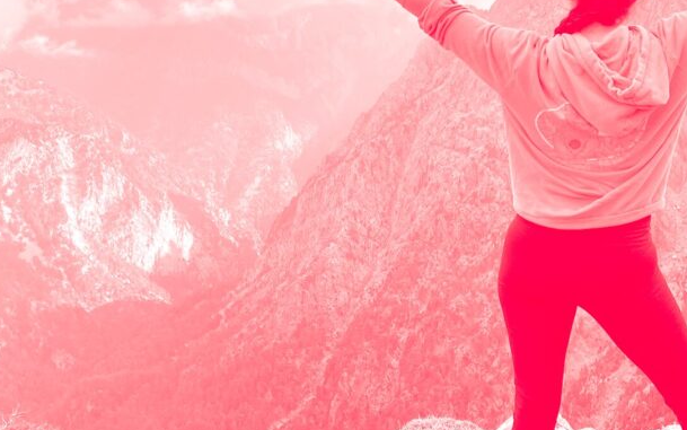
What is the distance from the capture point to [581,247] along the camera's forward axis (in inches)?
151

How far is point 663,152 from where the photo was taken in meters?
3.86

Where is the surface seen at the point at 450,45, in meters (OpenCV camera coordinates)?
(0.58, -0.92, 3.93)

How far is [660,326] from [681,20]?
5.23 feet

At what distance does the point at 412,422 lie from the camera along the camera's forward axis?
13.5 m

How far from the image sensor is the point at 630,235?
12.5 ft

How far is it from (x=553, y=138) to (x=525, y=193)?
37cm

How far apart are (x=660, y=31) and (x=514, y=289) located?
1.56m

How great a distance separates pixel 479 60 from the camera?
3826 millimetres

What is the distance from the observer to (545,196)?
12.7ft

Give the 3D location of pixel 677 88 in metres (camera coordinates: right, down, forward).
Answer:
(1.68, -0.64, 3.68)

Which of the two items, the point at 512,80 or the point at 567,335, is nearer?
the point at 512,80

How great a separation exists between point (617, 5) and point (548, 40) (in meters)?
0.38

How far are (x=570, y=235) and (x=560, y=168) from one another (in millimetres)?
358

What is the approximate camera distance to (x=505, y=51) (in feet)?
12.0

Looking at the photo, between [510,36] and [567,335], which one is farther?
[567,335]

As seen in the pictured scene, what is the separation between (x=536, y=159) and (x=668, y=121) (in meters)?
0.68

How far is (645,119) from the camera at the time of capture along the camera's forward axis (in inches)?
143

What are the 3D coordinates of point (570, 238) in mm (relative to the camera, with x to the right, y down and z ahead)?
(1194, 121, 3858)

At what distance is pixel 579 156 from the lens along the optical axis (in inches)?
147
